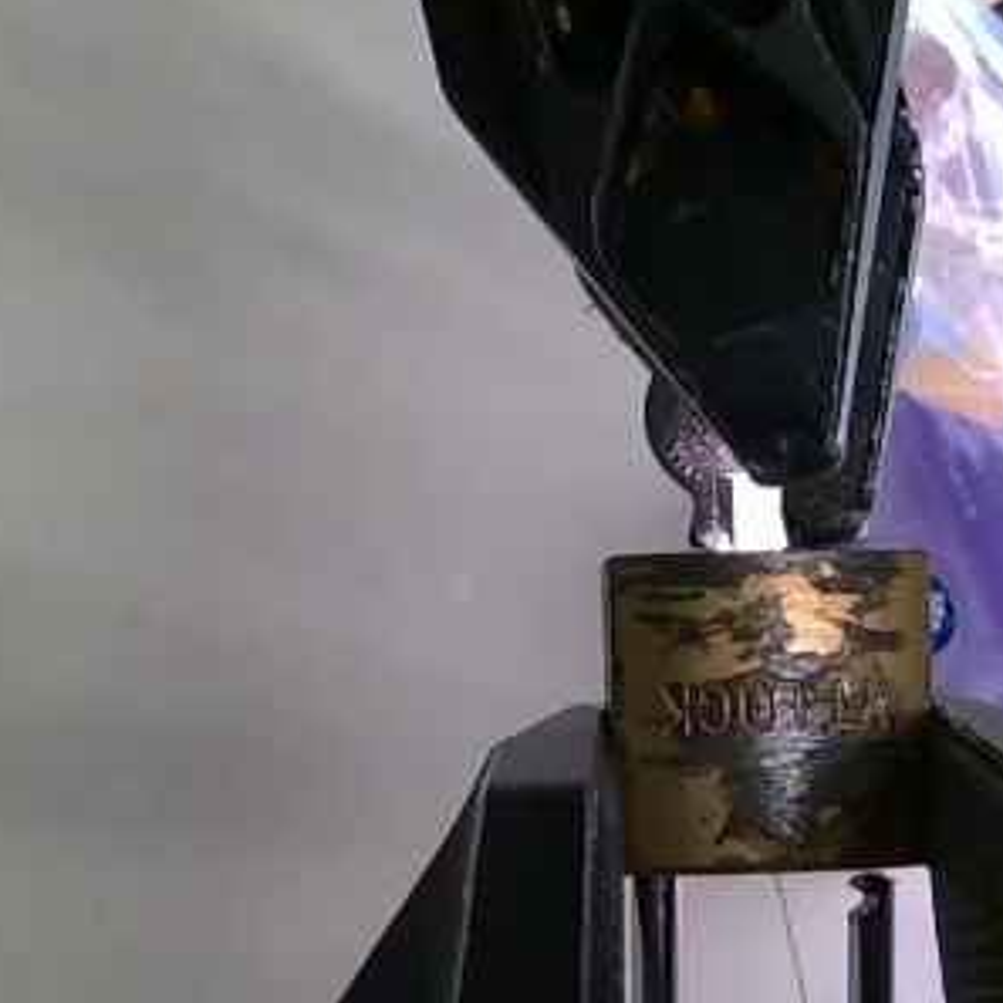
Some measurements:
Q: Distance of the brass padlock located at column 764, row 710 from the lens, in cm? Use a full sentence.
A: The brass padlock located at column 764, row 710 lies at roughly 9.6 centimetres from the camera.
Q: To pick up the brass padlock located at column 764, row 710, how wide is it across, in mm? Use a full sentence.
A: The brass padlock located at column 764, row 710 has a width of 24 millimetres.
